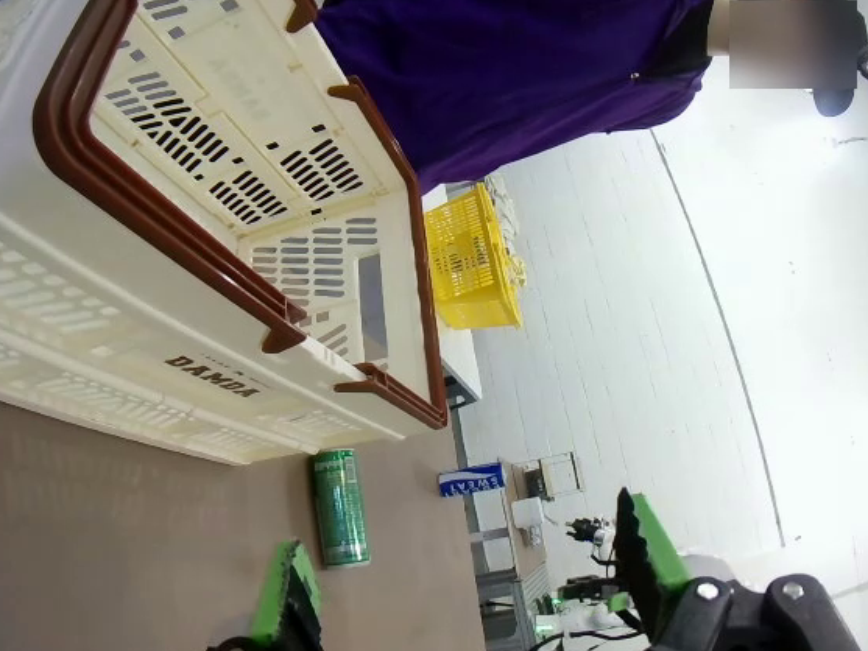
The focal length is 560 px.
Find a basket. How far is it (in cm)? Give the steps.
Pixel: (474, 274)
Opposite edges: (467, 193), (482, 328)
Size in pixels = √((482 - 467)² + (328 - 193)²) = 136 px
Real size ≈ 36.2 cm
Distance = focal length × real size / size in pixels = 560 × 36.2 / 136 = 149.1 cm
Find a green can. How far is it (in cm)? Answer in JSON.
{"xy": [337, 466], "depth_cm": 59.2}
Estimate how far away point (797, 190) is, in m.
3.84
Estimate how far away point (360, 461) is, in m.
0.72
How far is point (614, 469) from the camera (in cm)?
403.5
